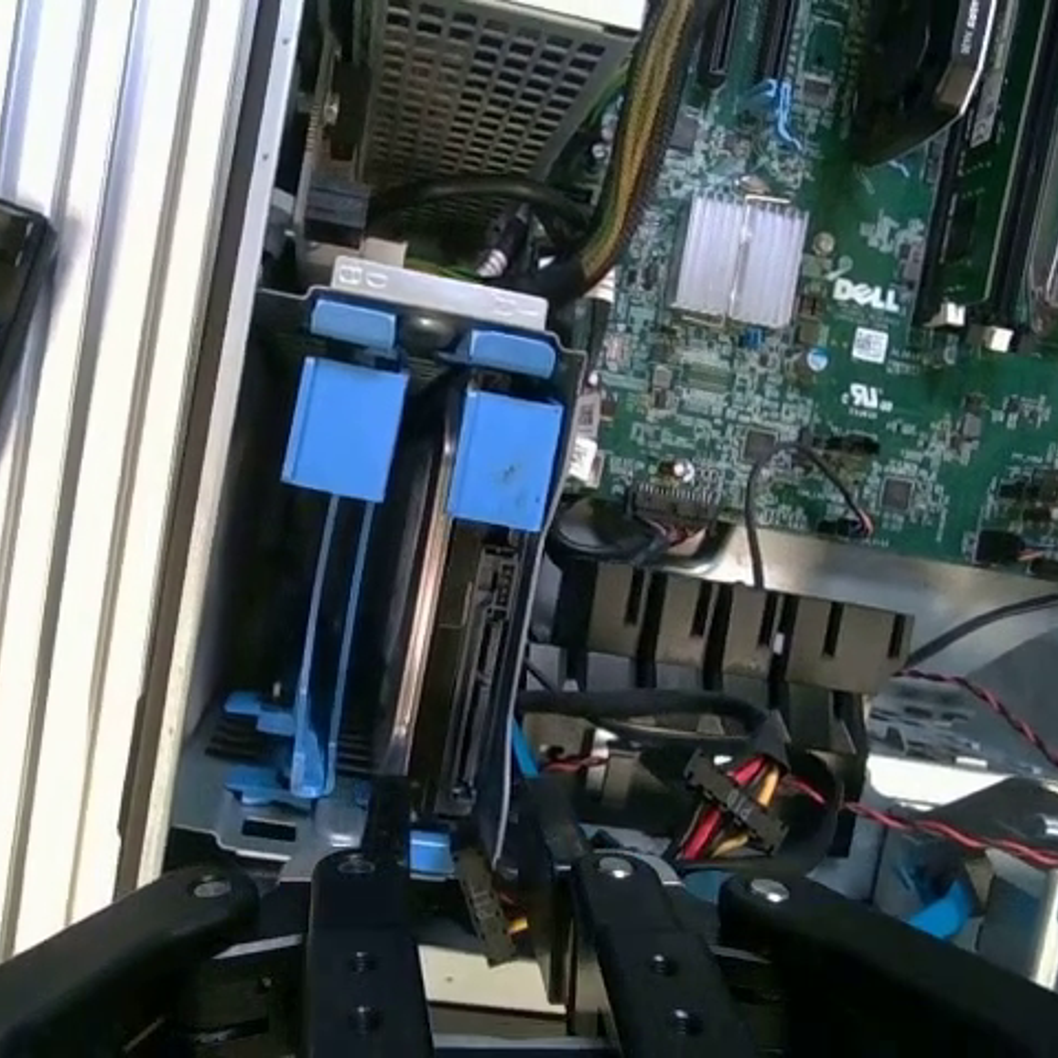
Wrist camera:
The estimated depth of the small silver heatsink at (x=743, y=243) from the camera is 0.312 metres.
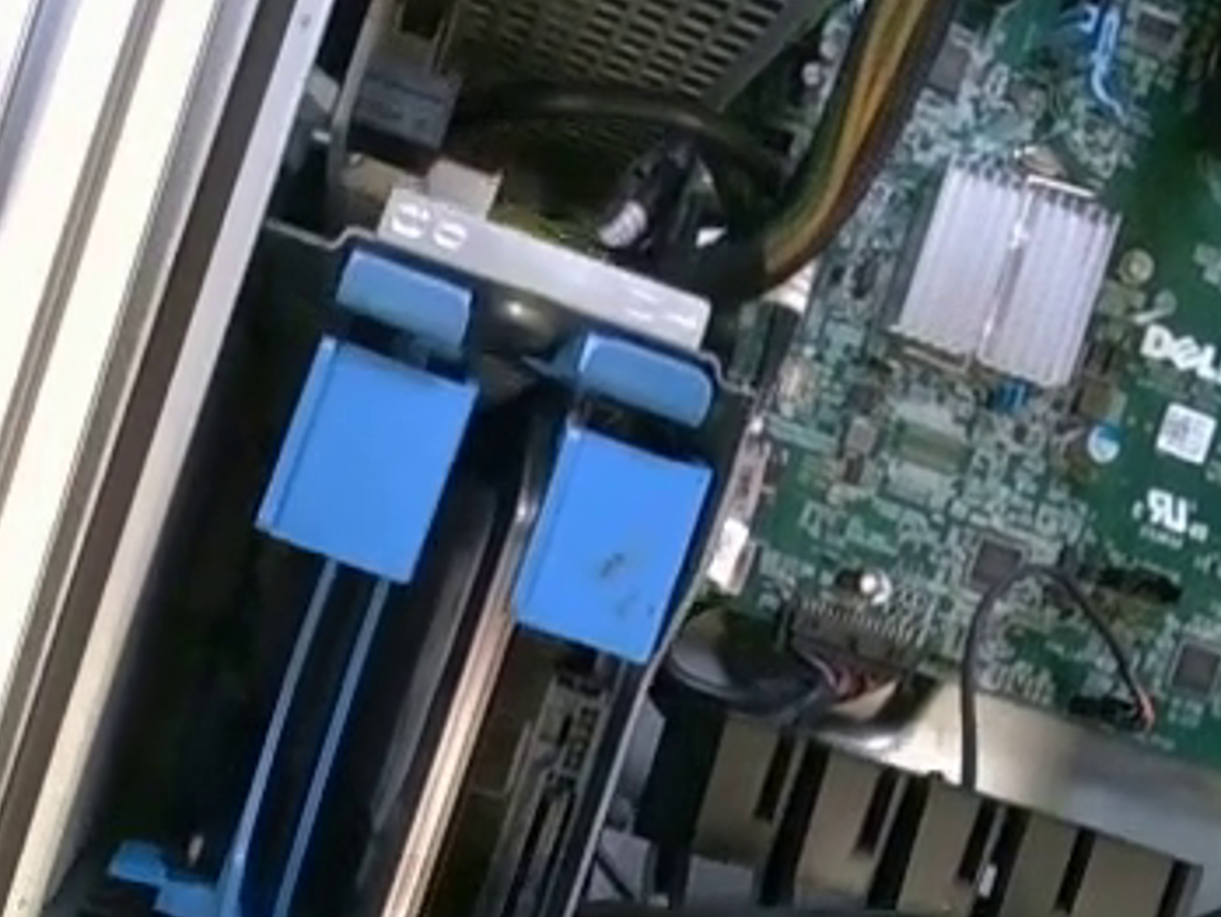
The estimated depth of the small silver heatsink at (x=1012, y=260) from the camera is 0.318 metres.
